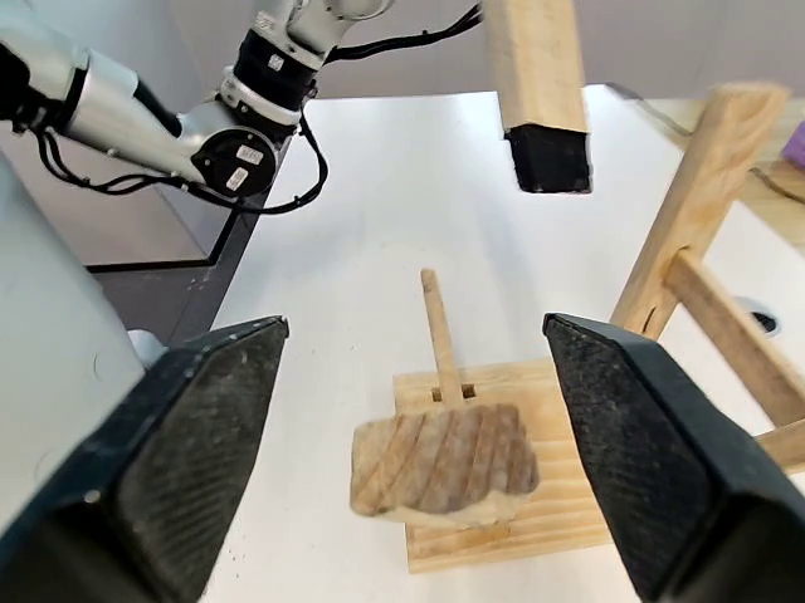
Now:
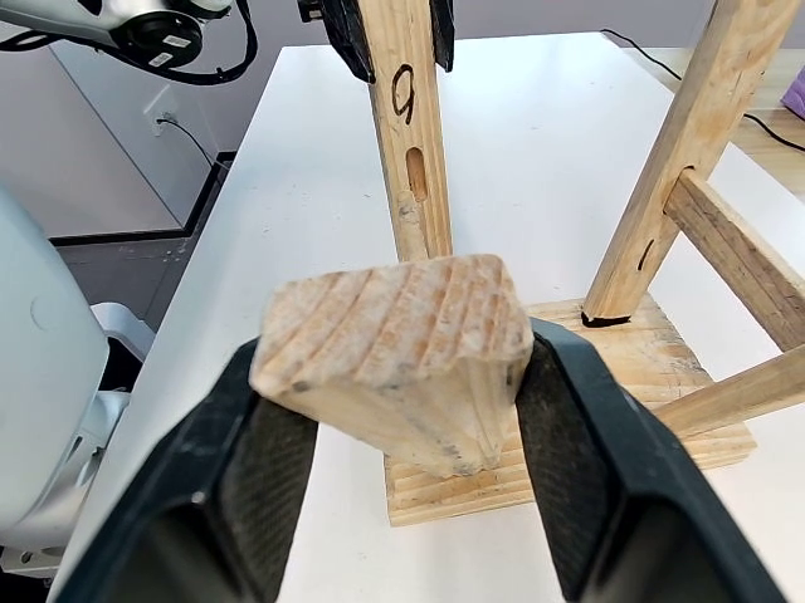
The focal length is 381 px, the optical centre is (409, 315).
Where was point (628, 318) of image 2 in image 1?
hidden
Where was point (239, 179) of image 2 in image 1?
[270, 228]
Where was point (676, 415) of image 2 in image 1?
hidden
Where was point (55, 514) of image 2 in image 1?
hidden
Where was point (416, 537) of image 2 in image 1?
[432, 582]
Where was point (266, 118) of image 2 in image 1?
[294, 170]
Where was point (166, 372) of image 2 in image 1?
hidden
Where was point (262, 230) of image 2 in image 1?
[290, 279]
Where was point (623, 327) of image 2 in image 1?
hidden
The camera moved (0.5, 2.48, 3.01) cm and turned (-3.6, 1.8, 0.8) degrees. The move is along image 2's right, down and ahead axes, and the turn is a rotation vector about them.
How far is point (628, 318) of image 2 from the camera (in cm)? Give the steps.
Match in image 1: hidden, so can't triangulate
Depth ≈ 27.8 cm
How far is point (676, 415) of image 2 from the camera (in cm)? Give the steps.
Match in image 1: hidden, so can't triangulate
Depth ≈ 19.4 cm
